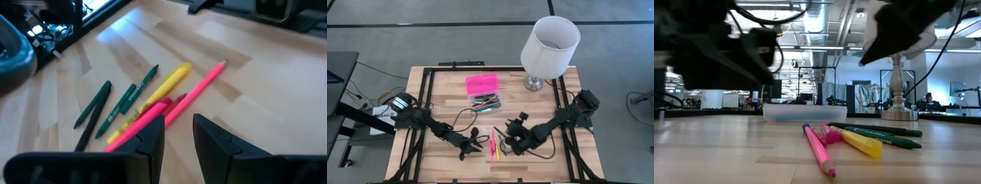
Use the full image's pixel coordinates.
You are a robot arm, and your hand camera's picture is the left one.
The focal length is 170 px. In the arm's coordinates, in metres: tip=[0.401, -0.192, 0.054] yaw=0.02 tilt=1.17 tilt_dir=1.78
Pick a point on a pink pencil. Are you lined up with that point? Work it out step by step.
Pink pencil: pixel (196, 92)
Where the gripper would land, going straight down: (202, 155)
Offset right in the picture ~ 0.007 m (as if seen from straight overhead; perspective puts the point's pixel left of the landing spot)
Offset up in the picture ~ 0.068 m
Picture right, in the arm's axes = (cos(yaw), sin(yaw)) = (cos(0.02), sin(0.02)) = (1.000, 0.020)
Picture up, in the arm's axes = (-sin(yaw), cos(yaw)) = (-0.020, 1.000)
Move = offset right * picture right + offset up * picture up = 0.007 * (1.000, 0.020) + 0.068 * (-0.020, 1.000) = (0.006, 0.068) m
Target = tip + move = (0.401, -0.192) + (0.006, 0.068) = (0.407, -0.124) m
Length of the move = sqrt(0.006**2 + 0.068**2) = 0.068 m
Lined up (within 0.02 m)? 0.068 >= 0.02, so no
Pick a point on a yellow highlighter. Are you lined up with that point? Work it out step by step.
Yellow highlighter: pixel (171, 84)
Where the gripper would land, going straight down: (202, 155)
Offset right in the picture ~ -0.020 m
Offset up in the picture ~ 0.089 m
Picture right, in the arm's axes = (cos(yaw), sin(yaw)) = (cos(0.02), sin(0.02)) = (1.000, 0.020)
Picture up, in the arm's axes = (-sin(yaw), cos(yaw)) = (-0.020, 1.000)
Move = offset right * picture right + offset up * picture up = -0.020 * (1.000, 0.020) + 0.089 * (-0.020, 1.000) = (-0.022, 0.089) m
Target = tip + move = (0.401, -0.192) + (-0.022, 0.089) = (0.379, -0.103) m
Length of the move = sqrt((-0.022)**2 + 0.089**2) = 0.092 m
Lined up (within 0.02 m)? 0.092 >= 0.02, so no
